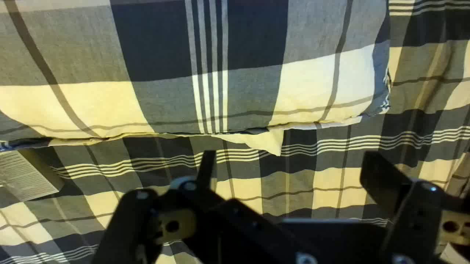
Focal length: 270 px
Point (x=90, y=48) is 23 centimetres above the bed.
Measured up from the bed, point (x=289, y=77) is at 22 centimetres.
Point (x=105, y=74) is 23 centimetres above the bed.
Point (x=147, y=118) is 22 centimetres above the bed.
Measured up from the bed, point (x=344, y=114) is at 20 centimetres.
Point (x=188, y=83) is 22 centimetres above the bed.
